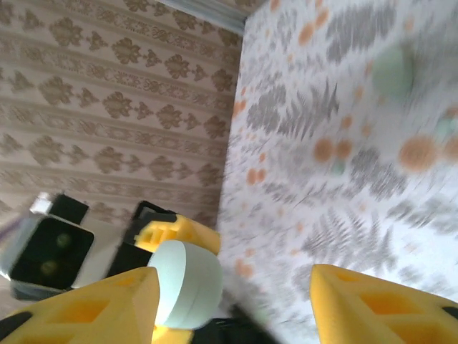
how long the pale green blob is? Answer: 66 millimetres
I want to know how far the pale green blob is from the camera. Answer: 323 millimetres
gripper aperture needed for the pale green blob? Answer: 47 millimetres
